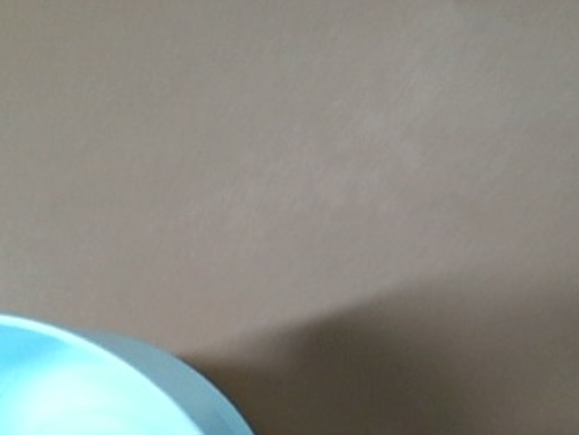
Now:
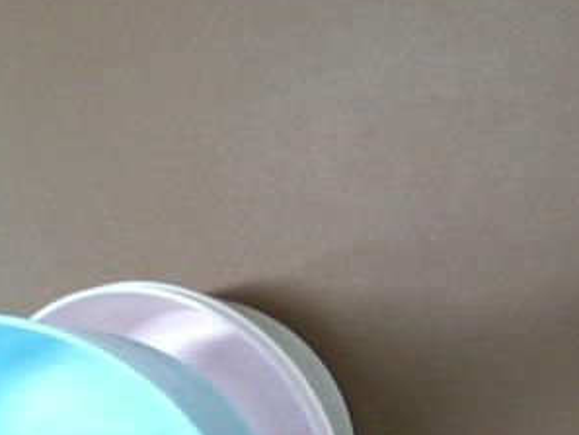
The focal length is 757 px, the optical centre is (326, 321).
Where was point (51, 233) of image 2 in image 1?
[14, 310]
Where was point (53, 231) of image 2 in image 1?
[16, 308]
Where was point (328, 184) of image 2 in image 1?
[240, 276]
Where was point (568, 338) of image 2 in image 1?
[437, 408]
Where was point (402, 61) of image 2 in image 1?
[296, 175]
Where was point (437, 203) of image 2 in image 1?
[329, 294]
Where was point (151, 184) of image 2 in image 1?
[95, 271]
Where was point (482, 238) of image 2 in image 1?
[366, 324]
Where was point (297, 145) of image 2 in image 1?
[214, 242]
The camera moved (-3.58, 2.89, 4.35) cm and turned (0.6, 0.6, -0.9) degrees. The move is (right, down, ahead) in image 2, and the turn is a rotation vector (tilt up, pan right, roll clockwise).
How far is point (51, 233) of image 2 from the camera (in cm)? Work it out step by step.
Same point in image 1: (14, 310)
Lens distortion: small
With the camera's turn undone = (14, 310) rotated by (-0.6, -0.6, 0.9) degrees = (5, 313)
Shift in y = 313 - 233 = 80 px
Pixels from centre = 313 - 321 = -8 px
Depth = (focal length * move down - pixels from centre * move ahead) / shift = (757 * 2.89 - (-8) * 4.35) / 80 = (2187.73 - (-34.8)) / 80 = 2222.53 / 80 = 27.8 cm
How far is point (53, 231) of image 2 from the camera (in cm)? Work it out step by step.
Same point in image 1: (16, 308)
Lens distortion: small
With the camera's turn undone = (16, 308) rotated by (-0.6, -0.6, 0.9) degrees = (7, 311)
Shift in y = 311 - 231 = 80 px
Pixels from centre = 311 - 321 = -10 px
Depth = (focal length * move down - pixels from centre * move ahead) / shift = (757 * 2.89 - (-10) * 4.35) / 80 = (2187.73 - (-43.5)) / 80 = 2231.23 / 80 = 27.9 cm
